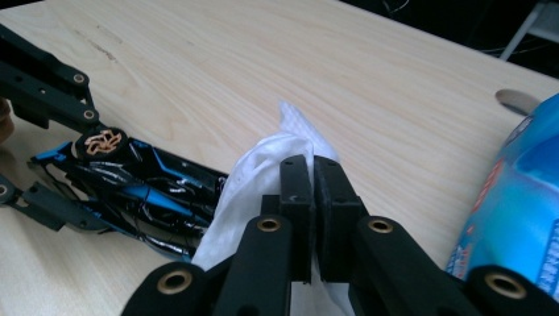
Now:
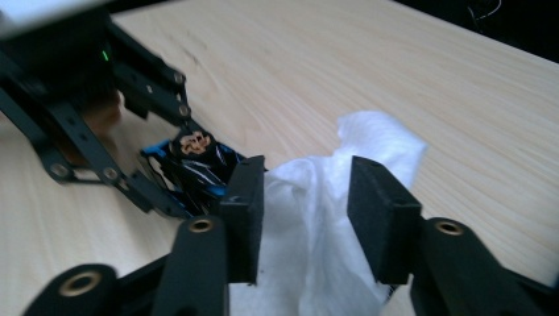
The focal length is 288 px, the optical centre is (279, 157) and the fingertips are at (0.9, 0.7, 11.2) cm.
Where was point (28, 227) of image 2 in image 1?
out of view
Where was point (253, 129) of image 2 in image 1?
[180, 122]
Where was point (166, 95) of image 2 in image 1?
[66, 98]
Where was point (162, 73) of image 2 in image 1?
[56, 72]
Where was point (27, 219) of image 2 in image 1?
out of view
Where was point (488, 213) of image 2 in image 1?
[410, 177]
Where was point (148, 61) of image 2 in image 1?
[36, 59]
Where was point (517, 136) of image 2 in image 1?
[428, 106]
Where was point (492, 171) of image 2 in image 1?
[410, 139]
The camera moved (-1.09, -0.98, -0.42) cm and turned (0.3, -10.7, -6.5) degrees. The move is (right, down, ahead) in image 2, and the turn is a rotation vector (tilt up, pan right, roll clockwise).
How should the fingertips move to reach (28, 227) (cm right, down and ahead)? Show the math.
In image 1: out of view, so can't triangulate
Estimated depth ≈ 19.7 cm
Right of the camera ≈ -17.4 cm
Down from the camera ≈ 4.8 cm
From the fingertips = (right, down, depth) - fingertips = (-17.4, 4.8, 19.7) - (0.9, 0.7, 11.2) = (-18.3, 4.1, 8.5) cm
If I closed now, would that point be between the fingertips? no
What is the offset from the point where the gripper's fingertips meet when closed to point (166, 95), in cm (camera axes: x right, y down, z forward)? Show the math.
In image 1: (66, 98)
Lens distortion: small, but there's too little parallax to triangulate reliably
Estimated depth ≈ 17.8 cm
Right of the camera = (x - centre x) × depth / focal length = (166 - 279) × 17.8 / 288 = -7.0 cm
Down from the camera = (y - centre y) × depth / focal length = (95 - 157) × 17.8 / 288 = -3.8 cm
From the fingertips = (right, down, depth) - fingertips = (-7.0, -3.8, 17.8) - (0.9, 0.7, 11.2) = (-7.9, -4.5, 6.6) cm
If I closed now, would that point be between the fingertips? no
